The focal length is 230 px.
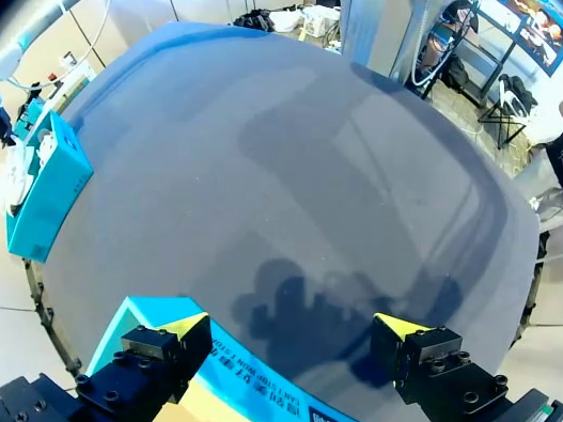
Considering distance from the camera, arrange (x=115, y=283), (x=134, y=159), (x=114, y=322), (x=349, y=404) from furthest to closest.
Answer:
(x=134, y=159), (x=115, y=283), (x=349, y=404), (x=114, y=322)

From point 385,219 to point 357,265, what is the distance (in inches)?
3.48

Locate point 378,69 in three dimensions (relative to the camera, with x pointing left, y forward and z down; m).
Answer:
(-0.380, 0.726, -0.585)

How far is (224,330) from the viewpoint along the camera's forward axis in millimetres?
284

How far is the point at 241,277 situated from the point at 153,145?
33.6 centimetres

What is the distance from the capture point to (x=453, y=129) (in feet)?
1.303

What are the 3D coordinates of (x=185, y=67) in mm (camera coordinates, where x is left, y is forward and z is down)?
(278, 511, -416)

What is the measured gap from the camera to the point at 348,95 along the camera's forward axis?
428mm

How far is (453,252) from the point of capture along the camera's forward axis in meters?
0.305

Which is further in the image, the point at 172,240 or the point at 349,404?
the point at 172,240

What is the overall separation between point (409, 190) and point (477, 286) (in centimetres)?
22.7

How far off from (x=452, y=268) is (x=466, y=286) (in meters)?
0.049

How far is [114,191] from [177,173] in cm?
16.4

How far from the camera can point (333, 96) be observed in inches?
16.85

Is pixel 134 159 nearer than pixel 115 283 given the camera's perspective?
No

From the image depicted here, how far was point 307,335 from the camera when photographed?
28.0 cm

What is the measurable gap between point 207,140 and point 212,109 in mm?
88

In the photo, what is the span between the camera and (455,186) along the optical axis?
0.347 meters

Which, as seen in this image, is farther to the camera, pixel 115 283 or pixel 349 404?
pixel 115 283

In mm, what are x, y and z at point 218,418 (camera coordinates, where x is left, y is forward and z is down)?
(106, 230, 318)

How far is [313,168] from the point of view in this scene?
369 mm

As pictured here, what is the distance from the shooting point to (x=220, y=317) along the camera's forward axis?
0.965 ft

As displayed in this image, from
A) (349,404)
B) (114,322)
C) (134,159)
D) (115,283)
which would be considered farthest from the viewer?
(134,159)
